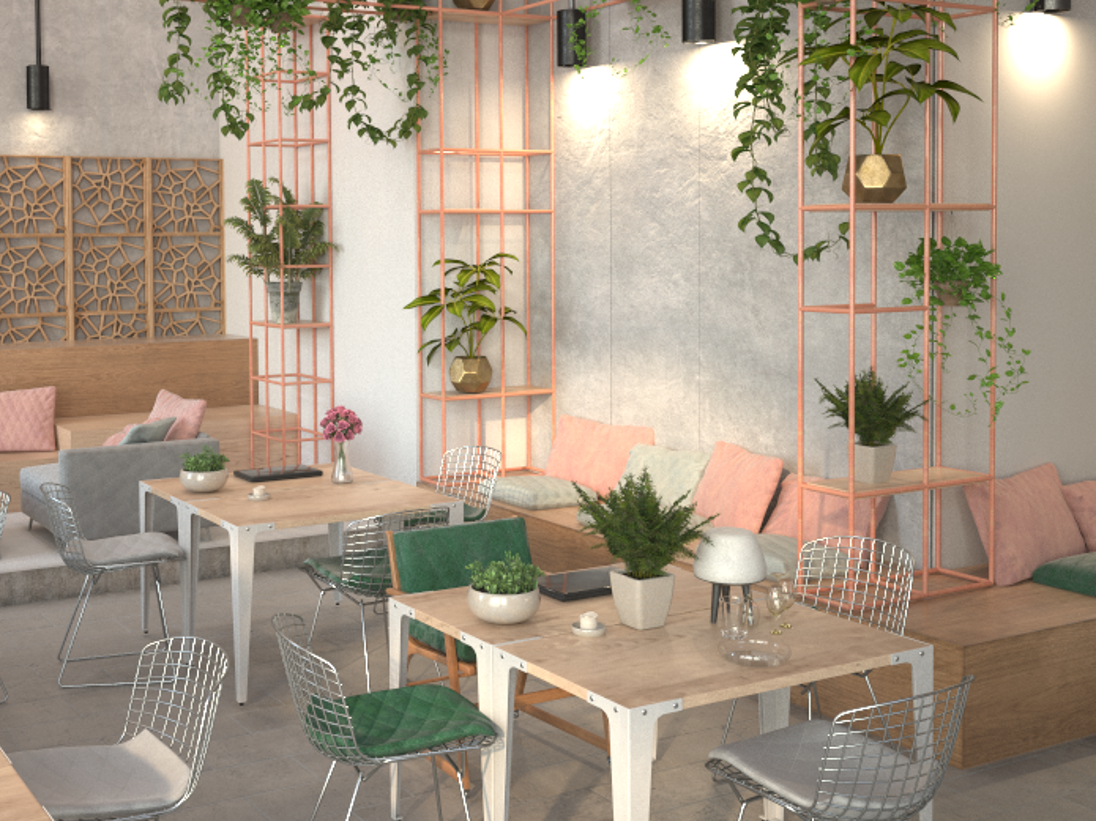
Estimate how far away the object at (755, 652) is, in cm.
428.2
